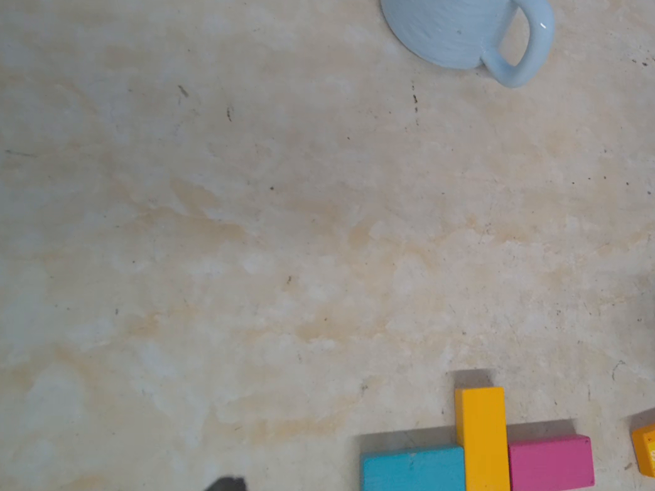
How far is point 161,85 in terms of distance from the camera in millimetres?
293

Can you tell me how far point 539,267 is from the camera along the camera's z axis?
28.3cm

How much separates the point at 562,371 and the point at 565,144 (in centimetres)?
17.1

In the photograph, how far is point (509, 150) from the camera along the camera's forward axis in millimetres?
304

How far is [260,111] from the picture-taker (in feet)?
0.97

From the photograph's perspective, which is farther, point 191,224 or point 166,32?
point 166,32

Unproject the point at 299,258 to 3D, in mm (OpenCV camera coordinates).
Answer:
(-14, 8, 273)

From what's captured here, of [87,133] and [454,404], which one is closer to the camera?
[454,404]

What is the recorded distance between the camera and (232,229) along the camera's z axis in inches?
10.80

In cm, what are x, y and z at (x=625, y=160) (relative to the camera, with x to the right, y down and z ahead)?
(25.5, -6.9, 31.2)

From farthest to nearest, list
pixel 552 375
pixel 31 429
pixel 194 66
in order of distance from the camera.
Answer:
pixel 194 66
pixel 552 375
pixel 31 429

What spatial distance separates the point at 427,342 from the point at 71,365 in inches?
7.42

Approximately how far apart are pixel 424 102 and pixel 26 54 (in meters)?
0.24

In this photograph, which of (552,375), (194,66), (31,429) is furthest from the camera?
(194,66)

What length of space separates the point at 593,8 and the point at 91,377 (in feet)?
1.52

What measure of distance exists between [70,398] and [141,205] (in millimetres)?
98

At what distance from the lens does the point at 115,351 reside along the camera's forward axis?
0.26m

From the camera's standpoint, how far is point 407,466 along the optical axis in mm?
235

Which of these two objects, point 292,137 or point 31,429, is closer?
point 31,429

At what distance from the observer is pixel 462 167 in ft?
0.97

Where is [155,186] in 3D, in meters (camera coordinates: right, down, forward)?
(-0.093, -0.032, 0.278)

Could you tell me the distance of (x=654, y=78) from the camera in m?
0.34

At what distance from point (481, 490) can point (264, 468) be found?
0.12 meters
